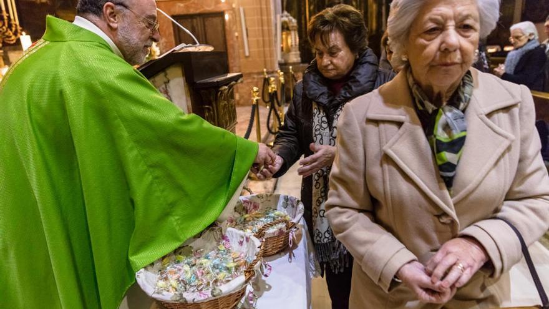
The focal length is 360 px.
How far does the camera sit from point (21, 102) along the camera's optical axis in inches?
52.4

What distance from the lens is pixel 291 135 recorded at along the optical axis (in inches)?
79.1

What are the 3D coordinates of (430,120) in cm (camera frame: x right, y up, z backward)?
(49, 11, -113)

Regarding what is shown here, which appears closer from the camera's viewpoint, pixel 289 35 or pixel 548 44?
pixel 548 44

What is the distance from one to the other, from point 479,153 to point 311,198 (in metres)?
1.01

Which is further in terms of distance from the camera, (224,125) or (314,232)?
(224,125)

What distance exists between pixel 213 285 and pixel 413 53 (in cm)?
98

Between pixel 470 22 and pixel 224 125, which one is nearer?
pixel 470 22

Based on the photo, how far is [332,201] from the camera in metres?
1.24

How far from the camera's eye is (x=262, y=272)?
1480 mm

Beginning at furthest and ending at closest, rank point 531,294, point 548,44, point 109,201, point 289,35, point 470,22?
point 289,35 → point 548,44 → point 531,294 → point 109,201 → point 470,22

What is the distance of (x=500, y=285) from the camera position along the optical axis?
46.3 inches

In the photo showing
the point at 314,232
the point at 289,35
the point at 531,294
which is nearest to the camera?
the point at 314,232

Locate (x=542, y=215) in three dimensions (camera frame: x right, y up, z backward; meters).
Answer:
(0.81, -0.18, -1.08)

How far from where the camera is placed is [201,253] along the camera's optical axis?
4.63 feet

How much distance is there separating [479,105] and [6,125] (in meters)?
1.67

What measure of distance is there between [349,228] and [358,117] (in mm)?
366

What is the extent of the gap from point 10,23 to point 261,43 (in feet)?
18.7

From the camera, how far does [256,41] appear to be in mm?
9914

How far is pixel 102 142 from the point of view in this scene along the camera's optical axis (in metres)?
1.30

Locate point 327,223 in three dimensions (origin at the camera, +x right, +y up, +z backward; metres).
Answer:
(0.28, -0.36, -1.87)

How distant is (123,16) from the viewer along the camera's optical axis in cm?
162

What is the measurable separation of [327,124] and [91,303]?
51.7 inches
